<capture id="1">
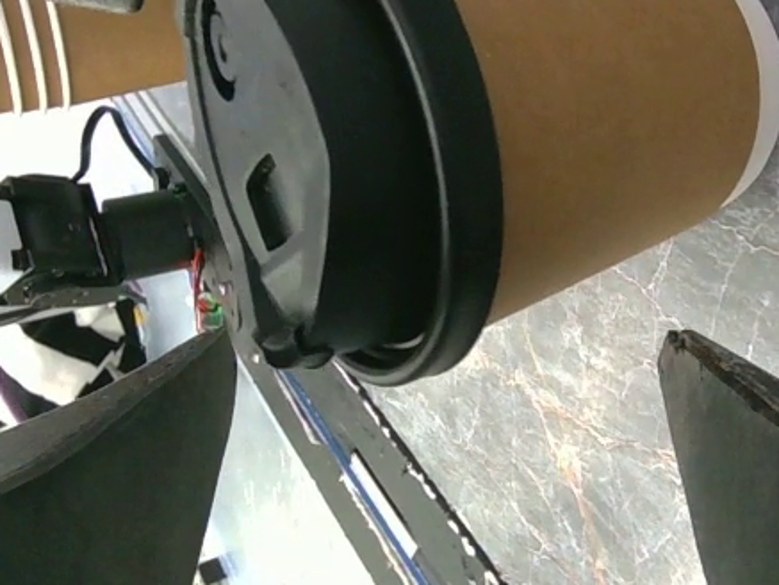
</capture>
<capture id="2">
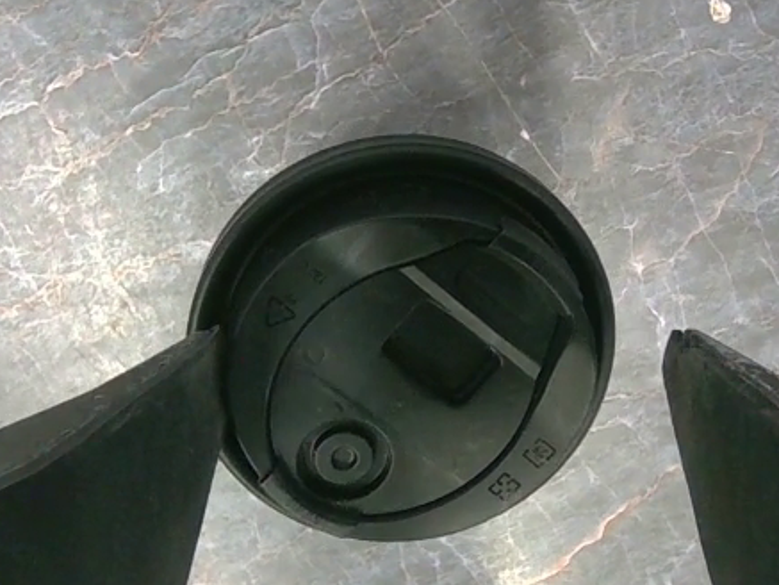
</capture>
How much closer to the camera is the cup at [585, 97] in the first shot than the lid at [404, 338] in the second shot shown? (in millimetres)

32

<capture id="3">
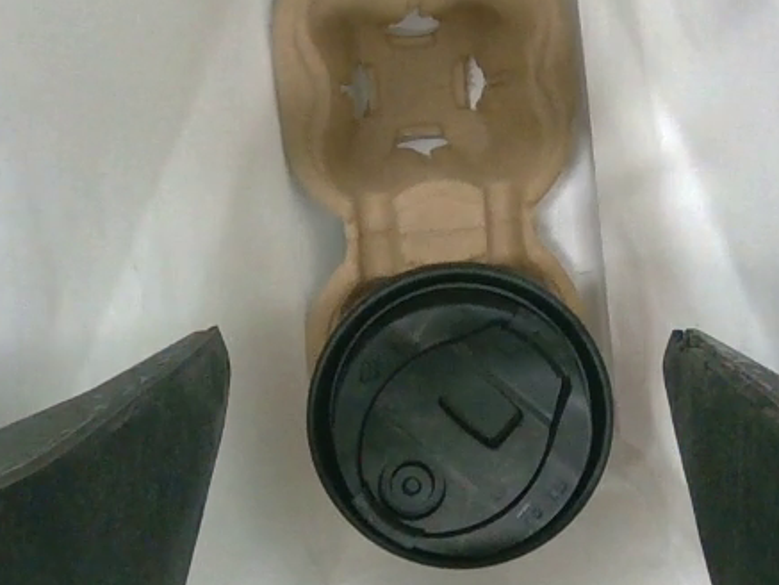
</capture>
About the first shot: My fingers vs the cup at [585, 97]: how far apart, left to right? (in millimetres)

22 to the right

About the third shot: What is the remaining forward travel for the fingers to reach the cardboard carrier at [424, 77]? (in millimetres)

95

